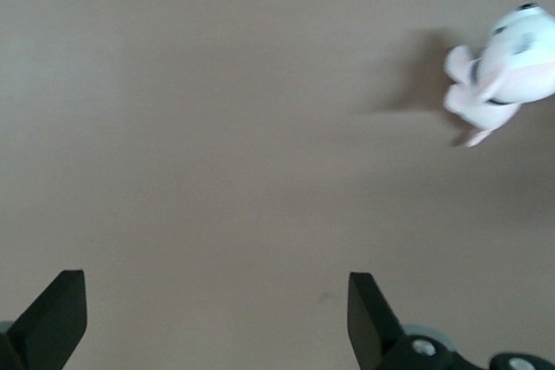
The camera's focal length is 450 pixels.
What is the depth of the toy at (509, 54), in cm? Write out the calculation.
Real span ≈ 9.8 cm
Opposite edges: (493, 30), (538, 99)
Apparent span = sqrt((538 - 493)^2 + (99 - 30)^2) = 82 px
Depth = focal length * real span / apparent span = 450 * 9.8 / 82 = 53.8 cm
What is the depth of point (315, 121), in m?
0.644
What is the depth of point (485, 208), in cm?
68.1
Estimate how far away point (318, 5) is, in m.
0.630
